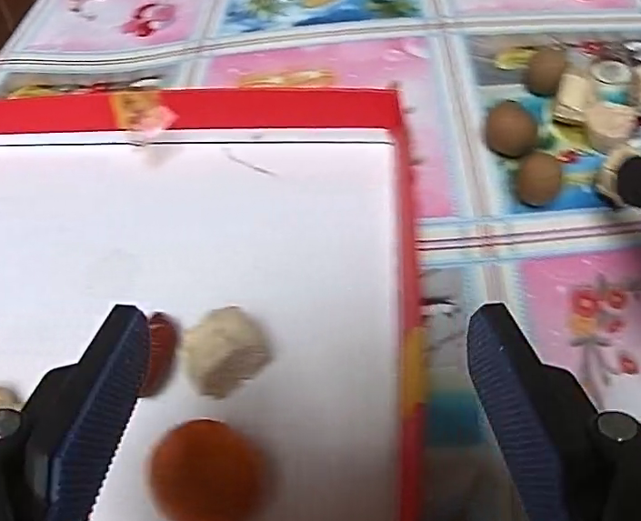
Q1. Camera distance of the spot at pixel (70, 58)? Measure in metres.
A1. 0.325 metres

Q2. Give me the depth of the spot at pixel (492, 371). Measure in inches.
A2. 4.1 inches

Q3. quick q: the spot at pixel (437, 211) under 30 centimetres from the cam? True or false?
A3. True

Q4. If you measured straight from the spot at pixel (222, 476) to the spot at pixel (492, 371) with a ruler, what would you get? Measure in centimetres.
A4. 8.0 centimetres

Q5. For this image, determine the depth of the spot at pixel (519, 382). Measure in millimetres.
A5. 91 millimetres

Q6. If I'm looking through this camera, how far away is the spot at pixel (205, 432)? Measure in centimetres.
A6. 15.2 centimetres

